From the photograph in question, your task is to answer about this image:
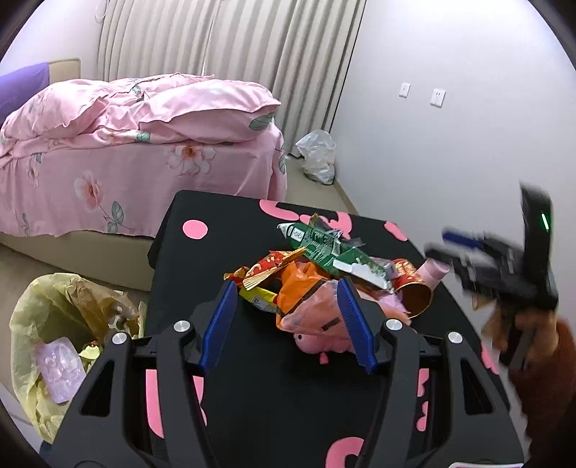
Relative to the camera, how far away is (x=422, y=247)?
0.857 meters

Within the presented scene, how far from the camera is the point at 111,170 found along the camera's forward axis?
0.388m

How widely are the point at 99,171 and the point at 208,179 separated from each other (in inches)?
11.76

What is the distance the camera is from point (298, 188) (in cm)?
168.0

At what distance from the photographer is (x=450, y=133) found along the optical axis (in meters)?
0.679

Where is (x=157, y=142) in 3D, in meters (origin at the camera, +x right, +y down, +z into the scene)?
(-0.266, -0.182, 0.379)

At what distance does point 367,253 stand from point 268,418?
33.1cm

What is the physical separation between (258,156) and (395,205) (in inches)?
35.90

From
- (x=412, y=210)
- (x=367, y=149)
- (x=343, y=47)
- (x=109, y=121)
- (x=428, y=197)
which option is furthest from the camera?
(x=343, y=47)

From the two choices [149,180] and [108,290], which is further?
[149,180]

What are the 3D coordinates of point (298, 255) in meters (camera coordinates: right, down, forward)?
(0.013, 0.024, 0.212)

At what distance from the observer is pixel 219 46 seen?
146.7cm

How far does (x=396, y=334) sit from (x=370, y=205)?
1382 millimetres

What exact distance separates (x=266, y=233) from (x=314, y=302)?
20.9 cm

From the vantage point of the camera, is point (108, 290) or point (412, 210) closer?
point (108, 290)

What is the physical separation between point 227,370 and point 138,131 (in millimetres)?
472

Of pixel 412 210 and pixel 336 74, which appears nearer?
pixel 412 210

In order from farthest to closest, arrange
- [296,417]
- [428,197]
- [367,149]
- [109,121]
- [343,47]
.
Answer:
[343,47], [367,149], [428,197], [109,121], [296,417]

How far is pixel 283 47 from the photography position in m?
1.546

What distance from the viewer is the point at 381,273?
20.7 centimetres

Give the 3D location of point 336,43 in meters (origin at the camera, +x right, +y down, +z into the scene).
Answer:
(0.500, -1.811, 1.525)

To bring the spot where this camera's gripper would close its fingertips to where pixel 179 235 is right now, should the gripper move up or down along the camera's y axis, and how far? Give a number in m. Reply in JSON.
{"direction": "up", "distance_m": 0.026}

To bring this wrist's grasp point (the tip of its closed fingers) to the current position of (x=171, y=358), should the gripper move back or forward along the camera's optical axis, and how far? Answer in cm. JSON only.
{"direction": "back", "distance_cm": 7.5}

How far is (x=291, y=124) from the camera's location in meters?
2.054

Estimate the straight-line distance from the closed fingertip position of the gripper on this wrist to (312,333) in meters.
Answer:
0.057

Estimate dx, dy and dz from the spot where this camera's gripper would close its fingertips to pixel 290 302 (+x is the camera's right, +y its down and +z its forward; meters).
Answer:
(0.004, 0.021, 0.032)

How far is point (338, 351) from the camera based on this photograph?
0.204 m
